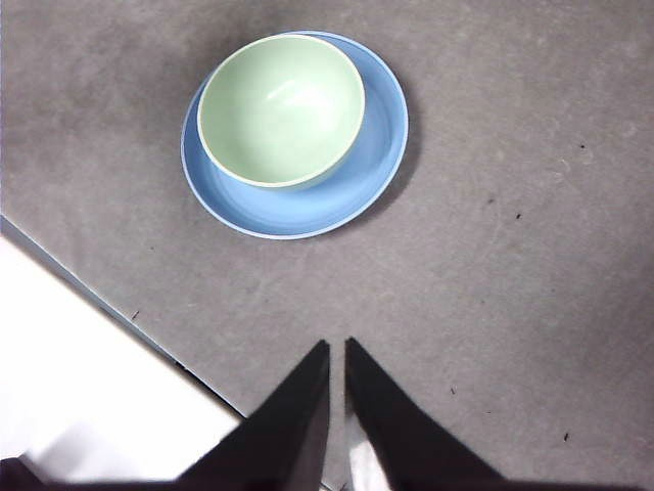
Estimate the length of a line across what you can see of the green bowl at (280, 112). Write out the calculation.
Actual size ~ 13.8 cm
Opposite edges: (198, 111), (363, 111)
Apparent size = 363 - 198 = 165 px
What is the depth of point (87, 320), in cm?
42.1
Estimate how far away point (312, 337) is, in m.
0.387
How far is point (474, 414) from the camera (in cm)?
35.1
